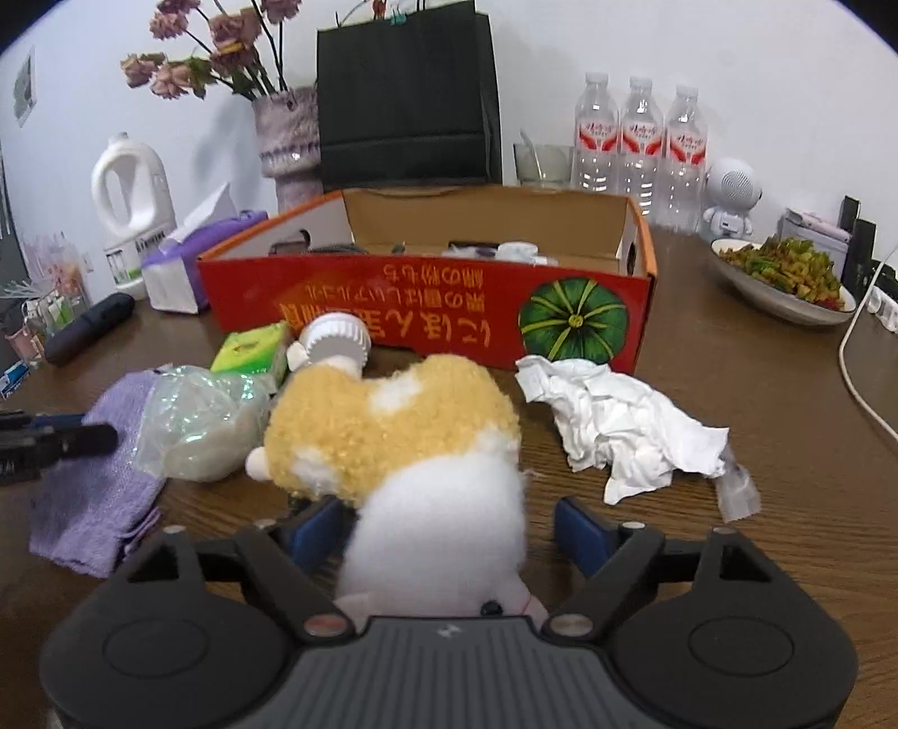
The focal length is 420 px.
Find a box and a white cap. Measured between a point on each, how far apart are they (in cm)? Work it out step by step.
Box: pixel (494, 312), depth: about 22.7 cm
White cap: pixel (331, 335), depth: about 23.3 cm
Offset in the image plane: about 9.3 cm
Depth offset = 23.3 - 22.7 = 0.6 cm
Distance = sqrt(offset in the image plane^2 + depth offset^2) = sqrt(9.3^2 + 0.6^2) = 9.3 cm
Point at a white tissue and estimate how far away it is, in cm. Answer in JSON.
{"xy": [612, 419], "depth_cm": 17.3}
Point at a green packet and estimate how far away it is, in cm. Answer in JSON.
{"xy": [257, 353], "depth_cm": 25.1}
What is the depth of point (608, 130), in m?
0.447
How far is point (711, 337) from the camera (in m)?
0.276
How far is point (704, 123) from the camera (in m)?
0.392
